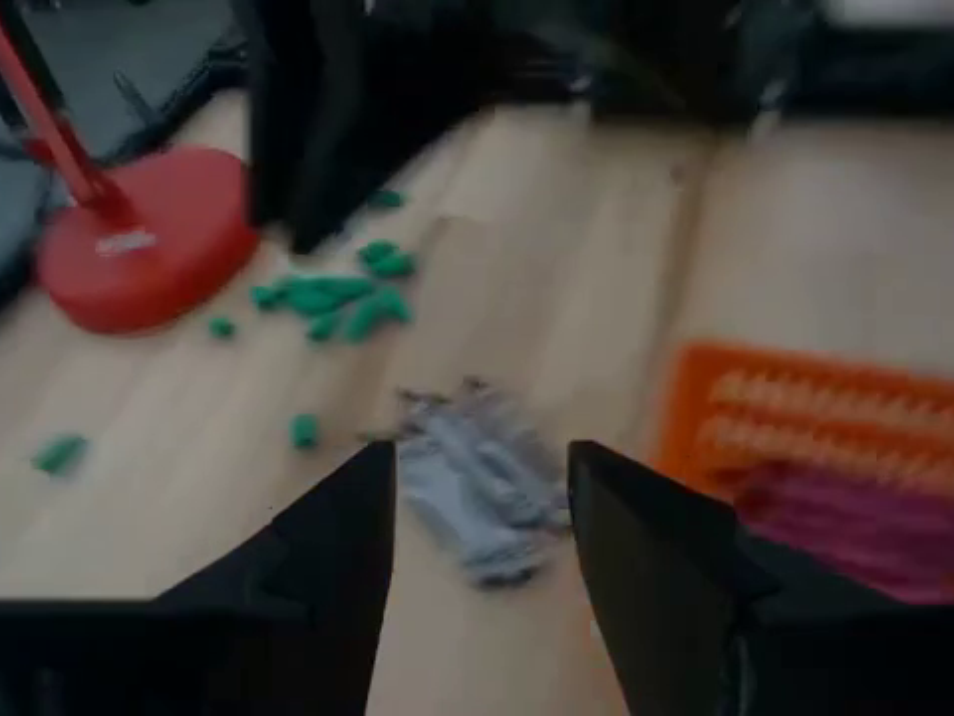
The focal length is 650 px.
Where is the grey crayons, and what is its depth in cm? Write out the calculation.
Pixel: (472, 478)
Edge pixels: (423, 519), (535, 430)
Size in pixels = sqrt((535 - 423)^2 + (519 - 430)^2) = 143 px
Actual size: about 6.2 cm
Distance from the camera = focal length * actual size / size in pixels = 650 * 6.2 / 143 = 28.2 cm
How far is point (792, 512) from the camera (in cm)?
23.5
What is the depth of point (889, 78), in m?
0.341
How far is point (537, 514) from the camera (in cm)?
25.5
